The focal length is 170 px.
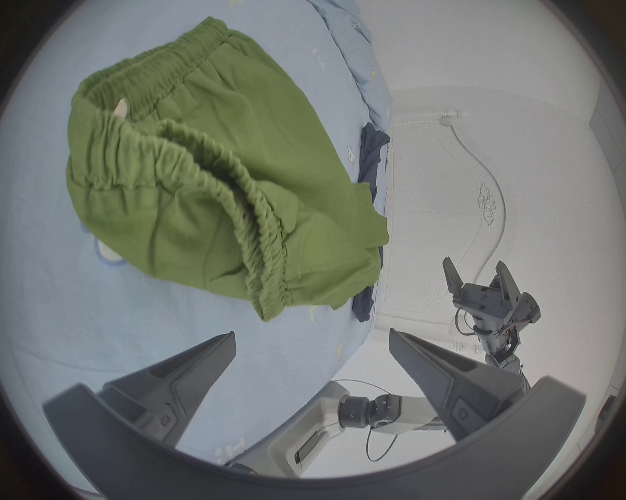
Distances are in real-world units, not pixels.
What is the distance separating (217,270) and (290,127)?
14.4 centimetres

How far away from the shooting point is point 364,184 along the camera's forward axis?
1.264ft

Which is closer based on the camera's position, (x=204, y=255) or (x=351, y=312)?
(x=204, y=255)

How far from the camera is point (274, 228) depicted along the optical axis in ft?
0.332

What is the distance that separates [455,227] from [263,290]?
3.021ft

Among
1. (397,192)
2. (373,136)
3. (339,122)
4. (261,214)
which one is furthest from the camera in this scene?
(397,192)

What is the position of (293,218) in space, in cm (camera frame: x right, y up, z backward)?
(-1.4, 2.3, -12.0)

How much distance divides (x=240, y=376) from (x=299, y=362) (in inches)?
4.76

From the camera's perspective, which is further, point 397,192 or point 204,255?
point 397,192

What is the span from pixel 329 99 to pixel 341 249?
1.021ft

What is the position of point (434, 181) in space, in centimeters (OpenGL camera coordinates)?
(65.4, 37.2, -74.8)

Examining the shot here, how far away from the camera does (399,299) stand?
0.750m

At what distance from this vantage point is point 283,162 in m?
0.122

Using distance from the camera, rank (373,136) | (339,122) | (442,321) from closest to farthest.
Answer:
1. (339,122)
2. (373,136)
3. (442,321)

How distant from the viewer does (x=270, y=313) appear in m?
0.134

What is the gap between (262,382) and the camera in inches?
6.61

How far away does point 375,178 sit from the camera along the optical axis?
17.39 inches

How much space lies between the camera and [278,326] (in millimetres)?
193

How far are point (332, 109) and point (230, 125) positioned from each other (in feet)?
0.952

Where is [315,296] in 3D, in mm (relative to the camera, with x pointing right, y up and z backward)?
(3, -45, -165)

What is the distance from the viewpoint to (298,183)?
146 millimetres

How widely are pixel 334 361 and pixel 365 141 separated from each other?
61.5 cm

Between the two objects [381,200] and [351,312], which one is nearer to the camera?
[351,312]
